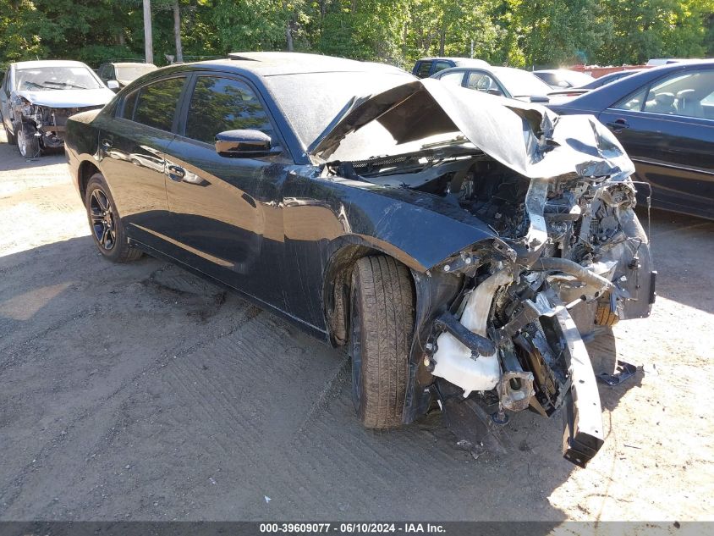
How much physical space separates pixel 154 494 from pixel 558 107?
17.4 ft

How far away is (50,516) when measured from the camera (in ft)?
8.18

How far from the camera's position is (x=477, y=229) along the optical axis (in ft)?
7.94

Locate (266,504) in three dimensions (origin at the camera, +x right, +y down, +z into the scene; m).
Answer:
(-0.39, 1.01, 2.54)

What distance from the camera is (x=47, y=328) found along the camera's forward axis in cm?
412

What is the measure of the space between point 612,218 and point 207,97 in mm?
2715

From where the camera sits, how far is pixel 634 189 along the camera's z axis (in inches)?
139

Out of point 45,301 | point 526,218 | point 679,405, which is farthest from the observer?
point 45,301

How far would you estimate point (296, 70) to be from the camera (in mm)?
3935

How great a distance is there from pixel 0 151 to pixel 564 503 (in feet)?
40.9

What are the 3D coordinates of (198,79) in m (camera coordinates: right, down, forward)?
(-1.10, -1.30, 4.09)

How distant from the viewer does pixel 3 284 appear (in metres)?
4.87

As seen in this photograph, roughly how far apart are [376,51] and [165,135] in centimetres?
2274

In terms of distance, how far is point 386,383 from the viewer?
2.74 metres

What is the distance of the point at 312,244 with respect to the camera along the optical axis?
3072mm

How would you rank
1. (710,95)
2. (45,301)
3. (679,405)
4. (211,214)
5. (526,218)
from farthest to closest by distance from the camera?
(710,95)
(45,301)
(211,214)
(679,405)
(526,218)

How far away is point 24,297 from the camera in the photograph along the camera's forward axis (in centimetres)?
462

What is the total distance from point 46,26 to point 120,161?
21.2 m

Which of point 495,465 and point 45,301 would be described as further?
point 45,301

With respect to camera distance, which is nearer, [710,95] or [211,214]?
[211,214]

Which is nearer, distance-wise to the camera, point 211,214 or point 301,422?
point 301,422

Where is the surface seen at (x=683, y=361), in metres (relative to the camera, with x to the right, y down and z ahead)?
(1.99, 0.57, 3.60)

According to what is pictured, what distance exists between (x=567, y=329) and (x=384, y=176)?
131 centimetres
